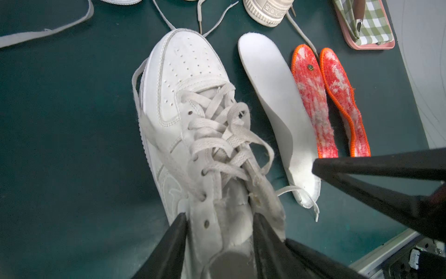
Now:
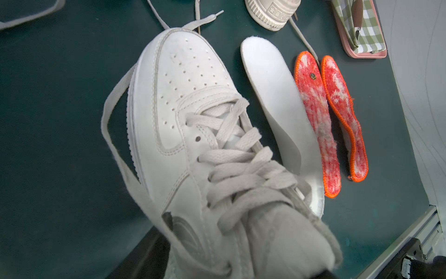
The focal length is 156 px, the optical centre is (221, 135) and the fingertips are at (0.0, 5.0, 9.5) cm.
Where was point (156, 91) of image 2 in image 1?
[161, 77]
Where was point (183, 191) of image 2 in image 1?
[176, 152]
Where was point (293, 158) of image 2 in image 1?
[287, 142]
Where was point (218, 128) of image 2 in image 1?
[207, 106]
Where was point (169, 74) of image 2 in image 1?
[172, 63]
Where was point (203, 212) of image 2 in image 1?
[189, 164]
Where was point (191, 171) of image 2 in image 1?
[183, 136]
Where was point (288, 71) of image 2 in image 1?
[284, 63]
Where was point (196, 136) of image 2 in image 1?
[189, 111]
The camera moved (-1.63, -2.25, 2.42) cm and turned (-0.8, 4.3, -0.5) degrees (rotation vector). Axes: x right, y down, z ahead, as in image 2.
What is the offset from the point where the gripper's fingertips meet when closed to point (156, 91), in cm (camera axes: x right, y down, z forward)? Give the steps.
Same point in image 1: (161, 77)
Lens distortion: small, but non-square pixels can throw off triangulation
Depth ≈ 11.7 cm
Right of the camera ≈ -4.8 cm
Down from the camera ≈ -3.1 cm
From the fingertips = (right, down, depth) − fingertips = (-4.8, -3.1, 11.7) − (0.0, 5.0, 9.5) = (-4.8, -8.1, 2.2) cm
Is that point where the fingertips would close? no
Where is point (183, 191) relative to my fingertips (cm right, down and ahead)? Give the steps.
Same point in image 1: (176, 152)
Lens distortion: small
Without the rotation = (176, 152) rotated by (0.8, -4.3, 0.5) degrees = (163, 150)
Shift in y = 150 − 191 = -41 px
Pixels from centre = 150 − 135 = 15 px
Depth = (focal length × move down − pixels from centre × move ahead) / shift = (156 × (-2.25) − 15 × 2.42) / (-41) = (-351 − 36.3) / (-41) = -387.3 / (-41) = 9.4 cm
Right of the camera ≈ -2.3 cm
Down from the camera ≈ 3.1 cm
From the fingertips = (right, down, depth) − fingertips = (-2.3, 3.1, 9.4) − (0.0, 5.0, 9.5) = (-2.3, -1.9, -0.1) cm
Is that point where the fingertips would close? maybe
